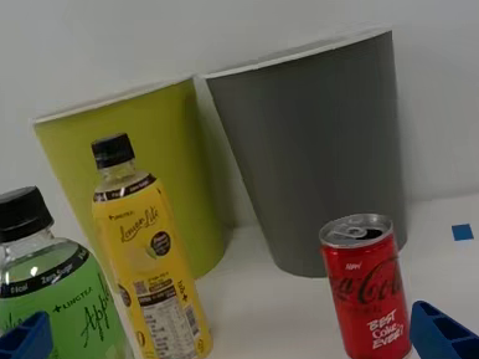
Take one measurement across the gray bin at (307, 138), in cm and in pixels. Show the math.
Real size: about 16.5 cm
Opposite edges: (245, 180), (398, 134)
Size in pixels = sqrt((398 - 245)^2 + (180 - 134)^2) = 160 px
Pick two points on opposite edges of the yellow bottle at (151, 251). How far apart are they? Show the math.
Real size: about 5.8 cm
Opposite edges: (112, 264), (180, 242)
Size in pixels = sqrt((180 - 112)^2 + (264 - 242)^2) = 71 px
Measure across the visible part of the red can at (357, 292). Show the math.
Real size: about 5.0 cm
Opposite edges: (333, 297), (401, 284)
Size in pixels = sqrt((401 - 333)^2 + (297 - 284)^2) = 69 px
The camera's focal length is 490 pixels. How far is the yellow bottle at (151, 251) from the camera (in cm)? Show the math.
Distance from the camera = focal length * real size / size in pixels = 490 * 5.8 / 71 = 40.0 cm
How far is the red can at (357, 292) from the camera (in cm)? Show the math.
Distance from the camera = focal length * real size / size in pixels = 490 * 5.0 / 69 = 35.5 cm
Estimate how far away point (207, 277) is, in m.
0.582
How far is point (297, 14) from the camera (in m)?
0.596
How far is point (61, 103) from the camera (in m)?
0.698
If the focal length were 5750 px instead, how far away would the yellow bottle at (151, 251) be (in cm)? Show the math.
Distance from the camera = focal length * real size / size in pixels = 5750 * 5.8 / 71 = 469.7 cm
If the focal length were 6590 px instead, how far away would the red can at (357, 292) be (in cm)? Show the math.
Distance from the camera = focal length * real size / size in pixels = 6590 * 5.0 / 69 = 477.5 cm
